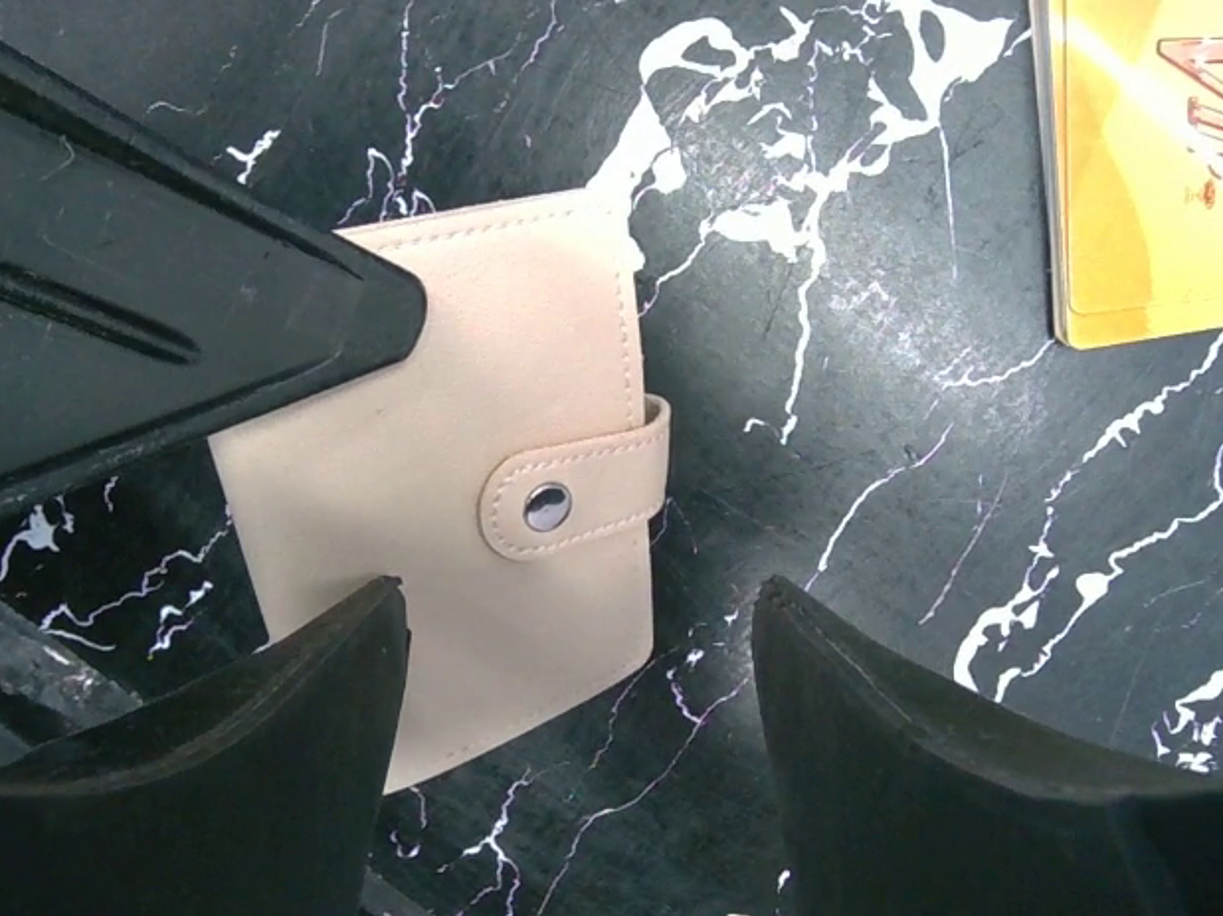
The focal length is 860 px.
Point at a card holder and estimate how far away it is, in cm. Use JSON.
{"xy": [460, 475], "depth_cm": 15.2}
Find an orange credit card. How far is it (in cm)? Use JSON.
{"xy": [1200, 97], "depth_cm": 16.8}
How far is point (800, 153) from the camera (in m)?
0.181
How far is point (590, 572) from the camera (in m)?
0.173
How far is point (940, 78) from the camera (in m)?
0.176
